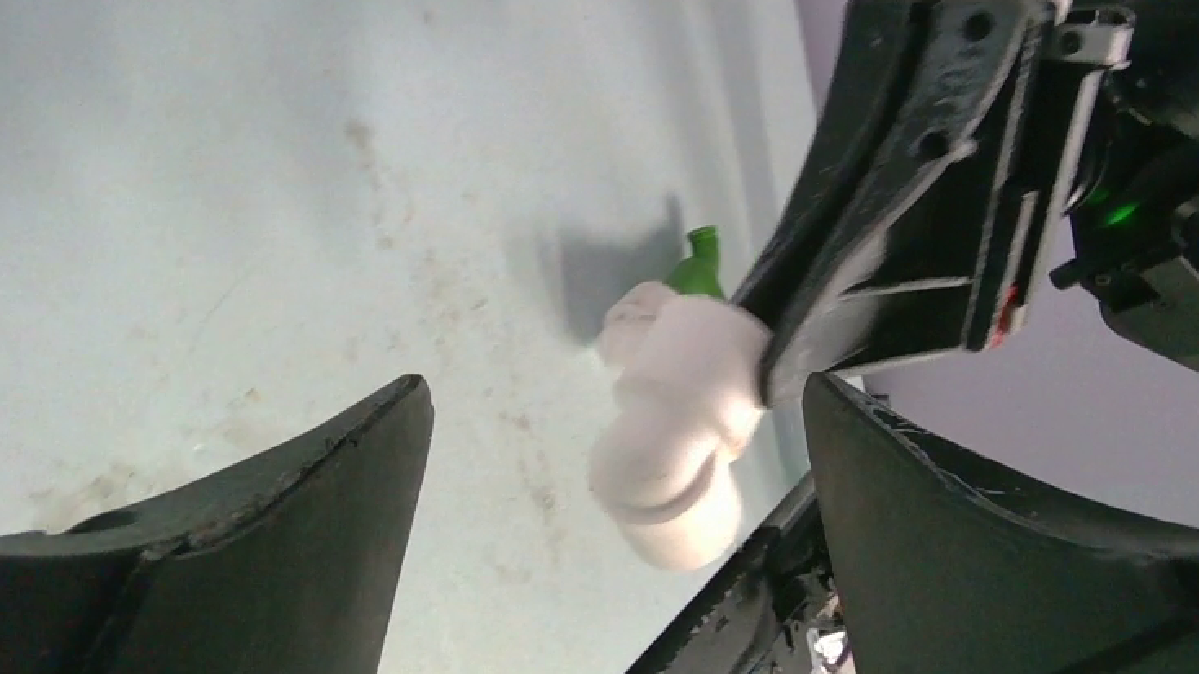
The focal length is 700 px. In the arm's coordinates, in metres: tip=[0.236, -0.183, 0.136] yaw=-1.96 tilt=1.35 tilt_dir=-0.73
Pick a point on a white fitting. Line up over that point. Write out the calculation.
White fitting: at (672, 441)
Spot straight below the gripper: (278, 425)
Error right in the image ≈ 0.023 m
Error up in the image ≈ -0.010 m
Image right, in the arm's axes = (cos(yaw), sin(yaw)) = (cos(-1.96), sin(-1.96)) = (-0.379, -0.925)
Image up, in the arm's axes = (-sin(yaw), cos(yaw)) = (0.925, -0.379)
Move = error right * image right + error up * image up = 0.023 * (-0.379, -0.925) + (-0.010) * (0.925, -0.379) = (-0.018, -0.017) m
New position = tip + move = (0.236, -0.183) + (-0.018, -0.017) = (0.218, -0.200) m
Distance to move = sqrt((-0.018)^2 + (-0.017)^2) = 0.025 m
Lined up before moving (within 0.02 m)? 0.025 >= 0.02, so no
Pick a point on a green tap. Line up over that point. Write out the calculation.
Green tap: at (692, 278)
Spot straight below the gripper: (278, 425)
Error right in the image ≈ 0.229 m
Error up in the image ≈ 0.106 m
Image right, in the arm's axes = (cos(yaw), sin(yaw)) = (cos(-1.96), sin(-1.96)) = (-0.379, -0.925)
Image up, in the arm's axes = (-sin(yaw), cos(yaw)) = (0.925, -0.379)
Move = error right * image right + error up * image up = 0.229 * (-0.379, -0.925) + 0.106 * (0.925, -0.379) = (0.011, -0.252) m
New position = tip + move = (0.236, -0.183) + (0.011, -0.252) = (0.247, -0.435) m
Distance to move = sqrt(0.011^2 + (-0.252)^2) = 0.252 m
Lined up before moving (within 0.02 m)? 0.252 >= 0.02, so no
